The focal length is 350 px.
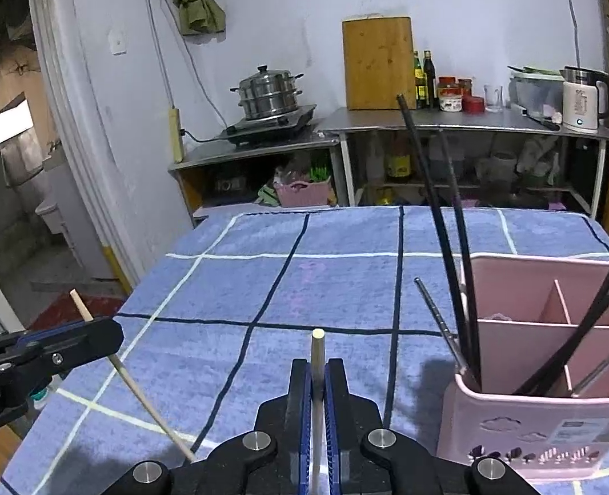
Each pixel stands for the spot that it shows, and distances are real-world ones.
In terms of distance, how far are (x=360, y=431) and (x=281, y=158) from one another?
1423mm

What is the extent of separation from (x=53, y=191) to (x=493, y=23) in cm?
241.6

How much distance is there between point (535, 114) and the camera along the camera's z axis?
3.646ft

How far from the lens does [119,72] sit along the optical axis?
3.600 ft

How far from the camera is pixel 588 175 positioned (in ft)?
3.62

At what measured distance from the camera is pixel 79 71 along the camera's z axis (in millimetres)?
955

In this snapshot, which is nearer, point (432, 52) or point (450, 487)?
point (450, 487)

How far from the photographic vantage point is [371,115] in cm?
135.7

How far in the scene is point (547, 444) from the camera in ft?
0.53

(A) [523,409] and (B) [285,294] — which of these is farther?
(B) [285,294]

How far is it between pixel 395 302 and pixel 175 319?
11.14 inches

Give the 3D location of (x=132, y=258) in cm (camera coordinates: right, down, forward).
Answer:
(-70.8, 3.0, 132.8)

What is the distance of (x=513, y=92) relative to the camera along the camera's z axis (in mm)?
1244

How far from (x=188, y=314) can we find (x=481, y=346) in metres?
0.37

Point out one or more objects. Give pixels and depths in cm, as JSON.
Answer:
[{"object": "electric kettle", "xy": [583, 99], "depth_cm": 84.2}, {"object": "wooden cutting board", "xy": [377, 63], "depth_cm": 137.7}]

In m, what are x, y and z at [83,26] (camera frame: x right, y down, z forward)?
(-0.785, -0.817, 0.889)

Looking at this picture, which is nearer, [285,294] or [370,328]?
[370,328]

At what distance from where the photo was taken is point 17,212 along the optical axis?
2.68m
